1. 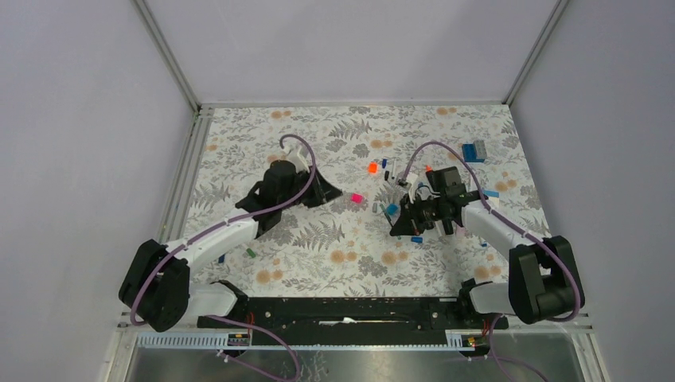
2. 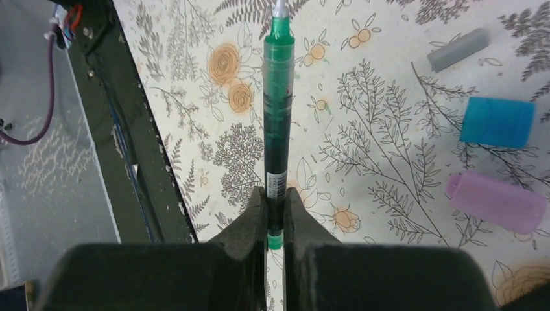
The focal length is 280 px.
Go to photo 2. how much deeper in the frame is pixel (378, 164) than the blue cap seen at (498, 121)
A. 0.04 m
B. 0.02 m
A. 0.04 m
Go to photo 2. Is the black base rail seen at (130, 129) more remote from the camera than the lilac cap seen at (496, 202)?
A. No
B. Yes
B. Yes
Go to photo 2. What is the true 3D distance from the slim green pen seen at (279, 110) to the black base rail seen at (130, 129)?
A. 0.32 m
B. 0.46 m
A. 0.32 m
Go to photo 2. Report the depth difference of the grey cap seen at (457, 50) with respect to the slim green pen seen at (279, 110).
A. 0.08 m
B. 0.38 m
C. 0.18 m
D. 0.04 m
A. 0.08 m
